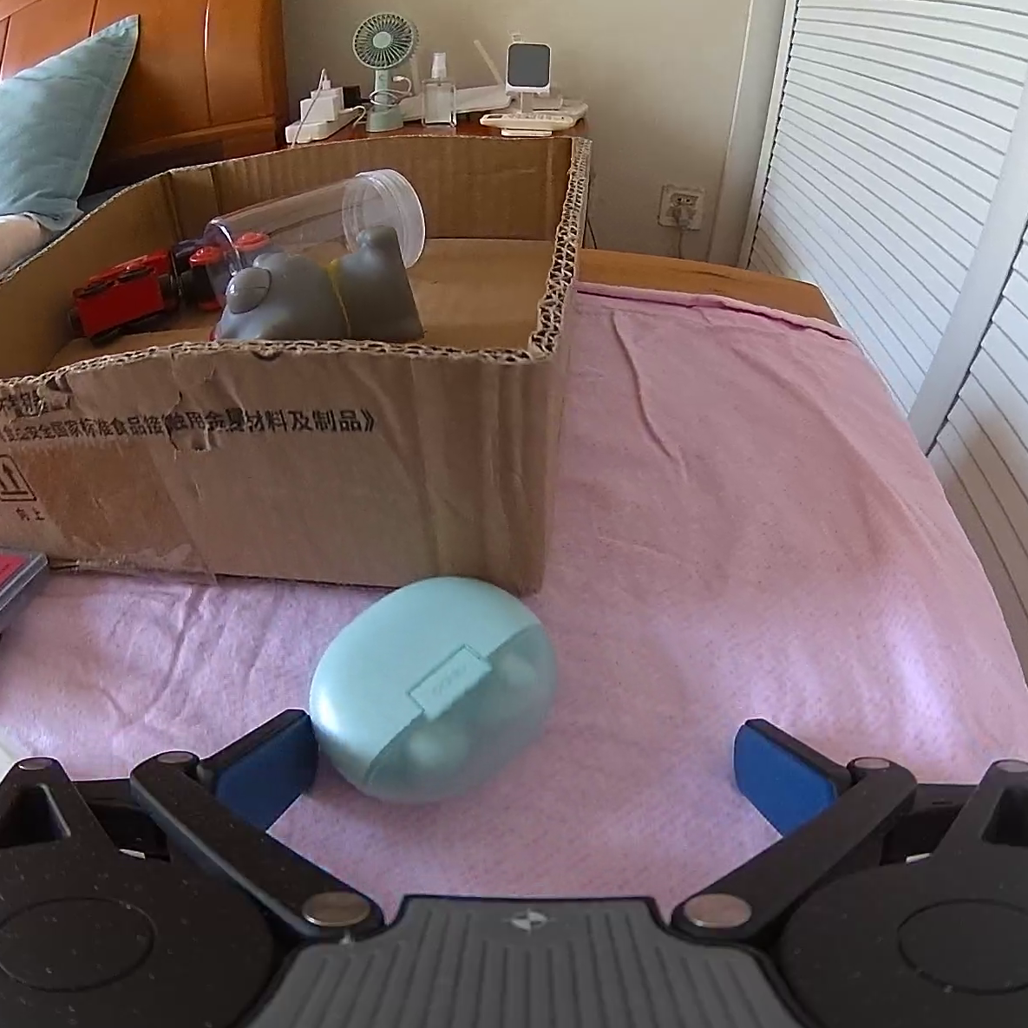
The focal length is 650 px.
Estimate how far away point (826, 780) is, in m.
0.094
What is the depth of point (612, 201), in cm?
107.9
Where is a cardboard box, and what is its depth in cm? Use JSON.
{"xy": [301, 461], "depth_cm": 13.8}
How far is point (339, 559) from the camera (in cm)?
16.3
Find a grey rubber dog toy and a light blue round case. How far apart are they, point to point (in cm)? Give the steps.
Grey rubber dog toy: at (282, 296), depth ≈ 17.9 cm
Light blue round case: at (436, 684), depth ≈ 13.4 cm
Offset in the image plane ≈ 12.4 cm
Depth offset = 17.9 − 13.4 = 4.5 cm
Distance = √(offset in the image plane² + depth offset²) = √(12.4² + 4.5²) = 13.2 cm
